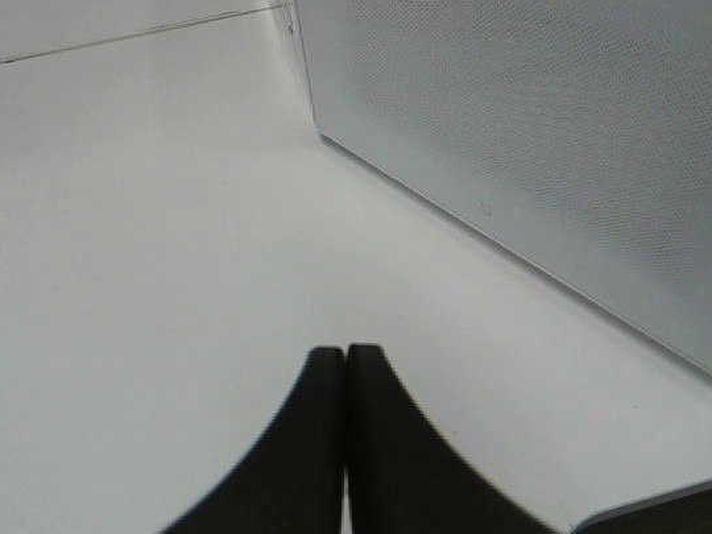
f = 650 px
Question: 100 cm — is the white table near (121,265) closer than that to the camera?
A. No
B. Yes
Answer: B

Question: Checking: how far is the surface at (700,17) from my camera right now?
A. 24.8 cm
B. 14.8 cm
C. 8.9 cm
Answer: A

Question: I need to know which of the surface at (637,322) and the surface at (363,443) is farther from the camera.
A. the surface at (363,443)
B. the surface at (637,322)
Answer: B

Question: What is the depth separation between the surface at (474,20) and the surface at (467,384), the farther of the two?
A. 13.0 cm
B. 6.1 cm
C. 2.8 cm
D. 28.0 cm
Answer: B

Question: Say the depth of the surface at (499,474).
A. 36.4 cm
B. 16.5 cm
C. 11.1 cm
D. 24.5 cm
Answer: A

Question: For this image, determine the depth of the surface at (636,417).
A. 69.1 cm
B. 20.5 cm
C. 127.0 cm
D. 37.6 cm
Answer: D

